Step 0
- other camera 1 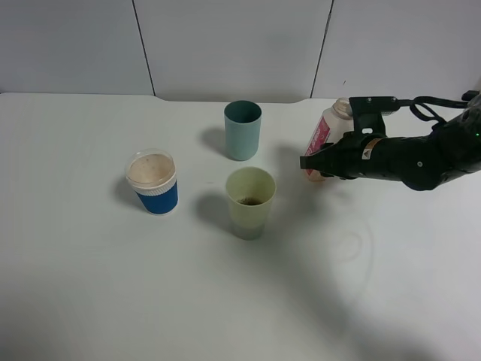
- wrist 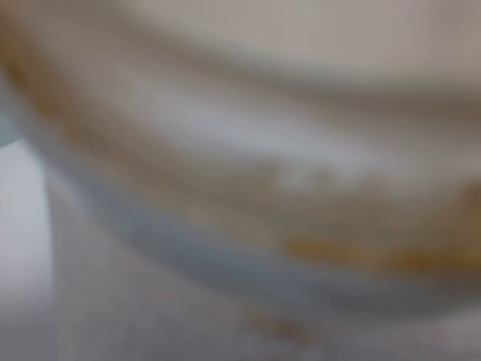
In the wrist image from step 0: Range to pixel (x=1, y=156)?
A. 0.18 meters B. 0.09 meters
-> A
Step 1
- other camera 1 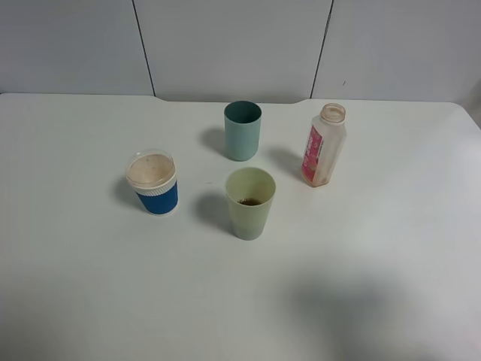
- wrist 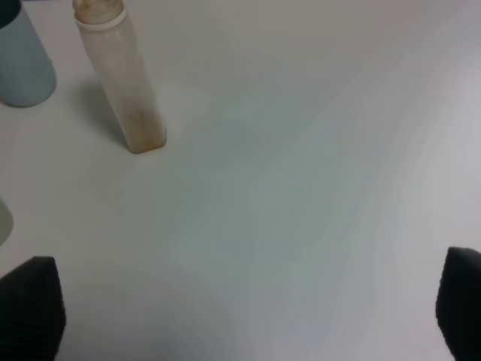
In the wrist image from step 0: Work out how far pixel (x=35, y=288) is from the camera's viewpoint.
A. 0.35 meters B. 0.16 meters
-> B
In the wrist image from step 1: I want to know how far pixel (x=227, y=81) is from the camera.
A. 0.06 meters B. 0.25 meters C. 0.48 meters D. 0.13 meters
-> C
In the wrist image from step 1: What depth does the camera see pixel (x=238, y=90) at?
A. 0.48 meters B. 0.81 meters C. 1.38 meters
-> A
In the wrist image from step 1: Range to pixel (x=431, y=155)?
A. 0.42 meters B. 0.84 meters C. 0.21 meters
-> A
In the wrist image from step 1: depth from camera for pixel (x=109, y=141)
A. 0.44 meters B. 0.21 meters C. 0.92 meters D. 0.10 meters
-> A
